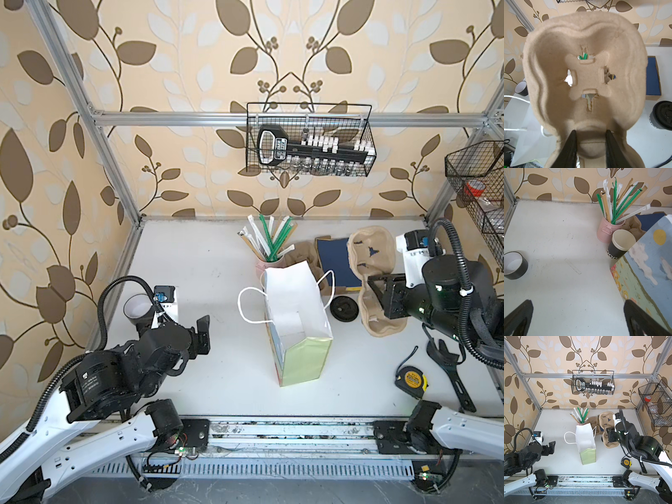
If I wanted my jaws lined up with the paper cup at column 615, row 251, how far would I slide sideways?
right 14.8 centimetres
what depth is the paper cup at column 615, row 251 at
about 37.2 centimetres
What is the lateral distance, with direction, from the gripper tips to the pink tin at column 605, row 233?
right 12.5 centimetres
